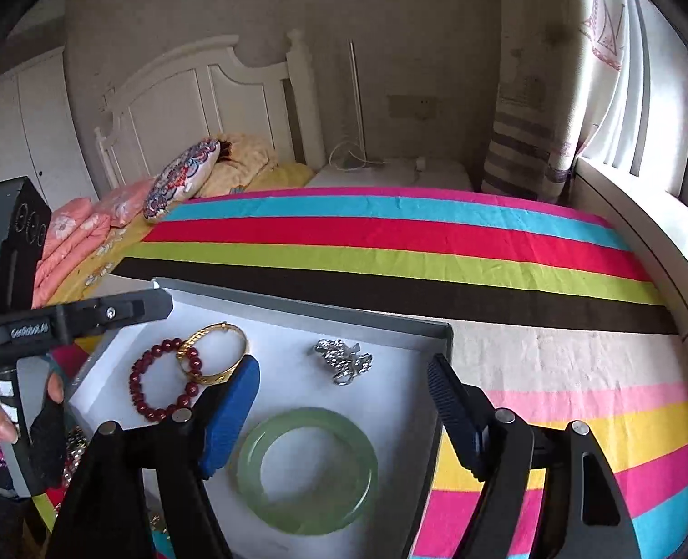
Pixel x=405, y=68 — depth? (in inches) 29.8
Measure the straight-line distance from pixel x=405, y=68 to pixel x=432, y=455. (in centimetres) 105.8
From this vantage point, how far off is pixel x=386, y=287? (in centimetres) 24.9
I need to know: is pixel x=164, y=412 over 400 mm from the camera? No.
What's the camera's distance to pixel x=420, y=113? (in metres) 0.858
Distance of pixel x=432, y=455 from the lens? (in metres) 0.111
